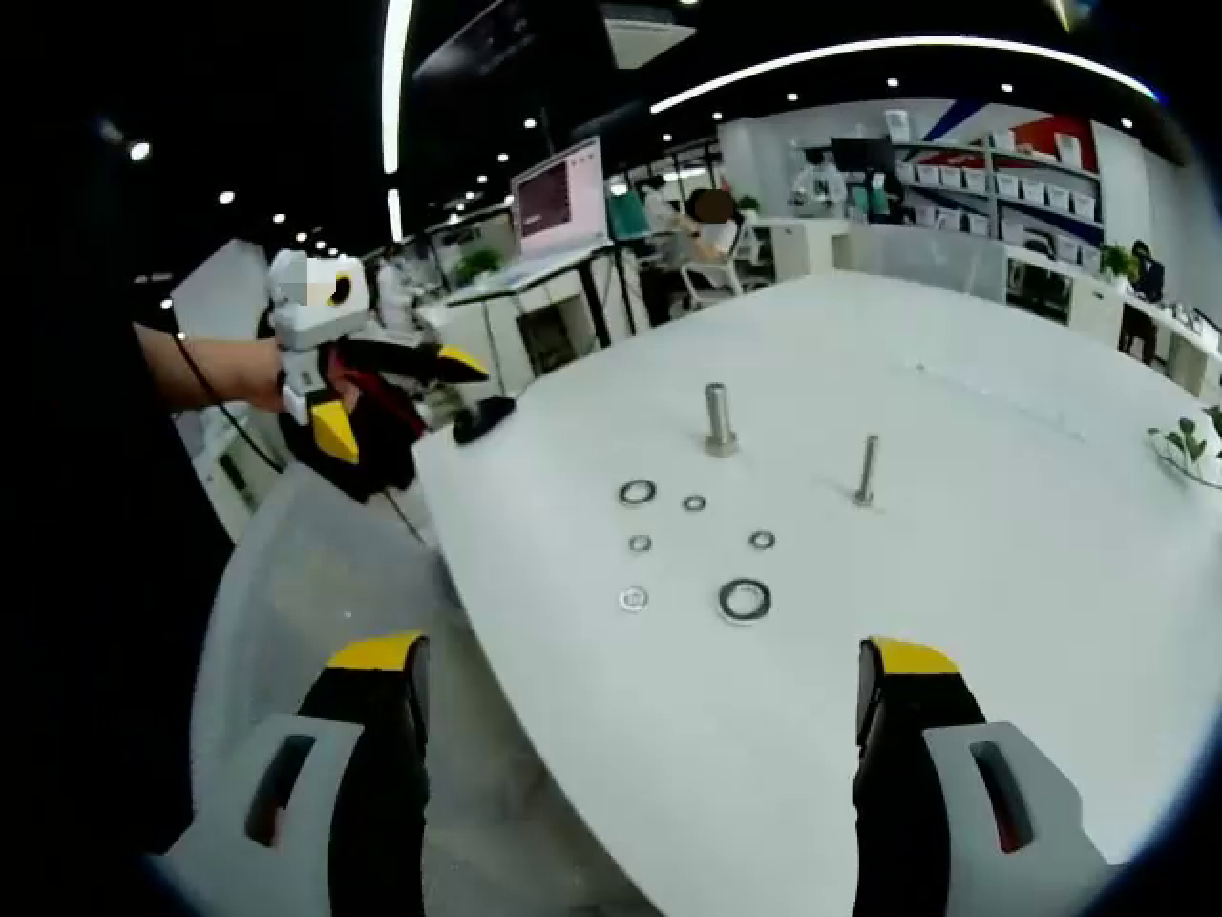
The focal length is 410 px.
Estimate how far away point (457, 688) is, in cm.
23.5
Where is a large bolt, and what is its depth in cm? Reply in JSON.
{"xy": [722, 444], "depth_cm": 36.8}
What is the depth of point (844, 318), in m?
0.620
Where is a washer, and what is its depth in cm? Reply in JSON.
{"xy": [753, 591], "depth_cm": 24.8}
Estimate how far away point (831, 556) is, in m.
0.252
